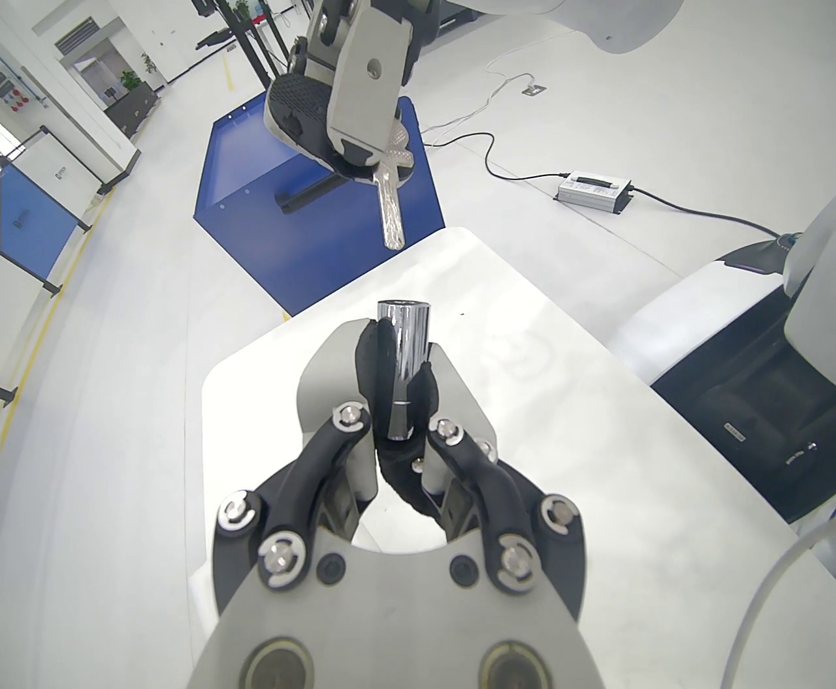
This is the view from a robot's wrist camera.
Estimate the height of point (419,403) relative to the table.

288 mm

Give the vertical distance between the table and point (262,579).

327 mm

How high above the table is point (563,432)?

0 mm

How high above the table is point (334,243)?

54 mm

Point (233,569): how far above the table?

326 mm

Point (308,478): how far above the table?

320 mm

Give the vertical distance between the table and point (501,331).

0 mm

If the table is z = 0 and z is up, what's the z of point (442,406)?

297 mm

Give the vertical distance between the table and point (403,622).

320 mm

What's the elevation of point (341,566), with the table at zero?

319 mm

